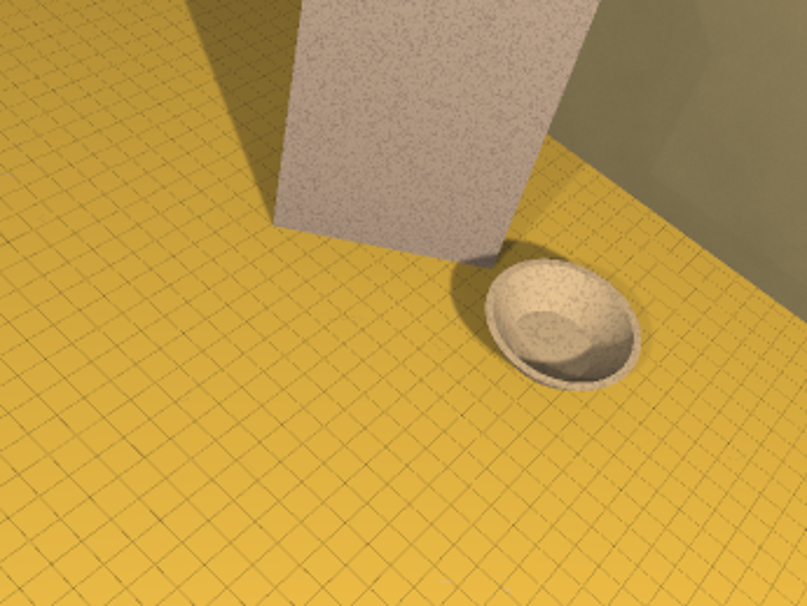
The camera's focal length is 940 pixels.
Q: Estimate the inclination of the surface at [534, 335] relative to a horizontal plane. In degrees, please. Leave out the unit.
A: 0
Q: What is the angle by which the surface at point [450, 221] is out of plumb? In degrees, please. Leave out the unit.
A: 0
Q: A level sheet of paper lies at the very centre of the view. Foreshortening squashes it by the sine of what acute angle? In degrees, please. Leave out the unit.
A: 50
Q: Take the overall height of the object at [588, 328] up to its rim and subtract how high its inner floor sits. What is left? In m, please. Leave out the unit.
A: 0.022
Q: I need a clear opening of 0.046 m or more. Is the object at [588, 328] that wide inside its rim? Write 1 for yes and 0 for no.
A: 1
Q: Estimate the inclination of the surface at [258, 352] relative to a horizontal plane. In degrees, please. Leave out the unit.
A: 0
